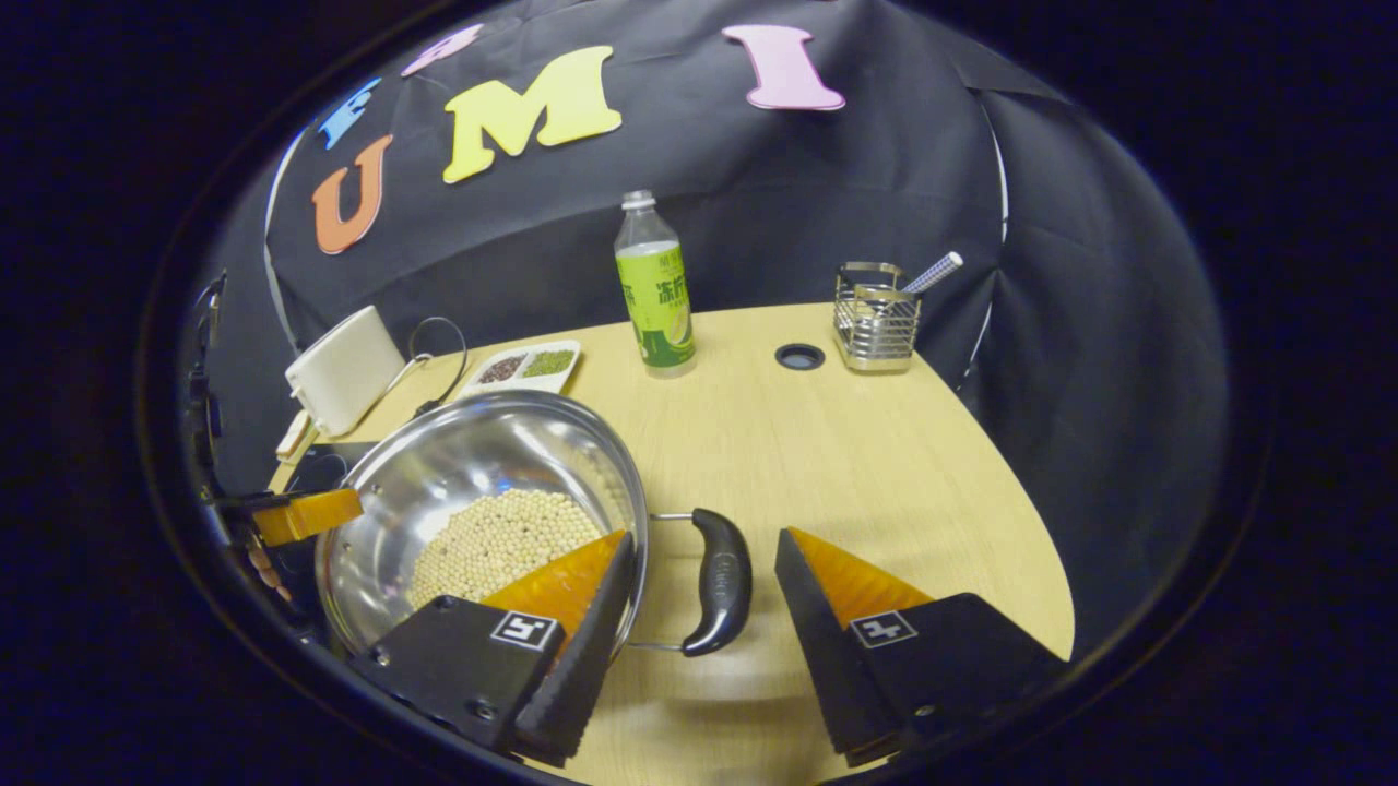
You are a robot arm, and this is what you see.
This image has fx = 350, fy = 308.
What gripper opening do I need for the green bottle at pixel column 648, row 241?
2.4 in
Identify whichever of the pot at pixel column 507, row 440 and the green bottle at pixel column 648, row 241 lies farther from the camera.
The green bottle
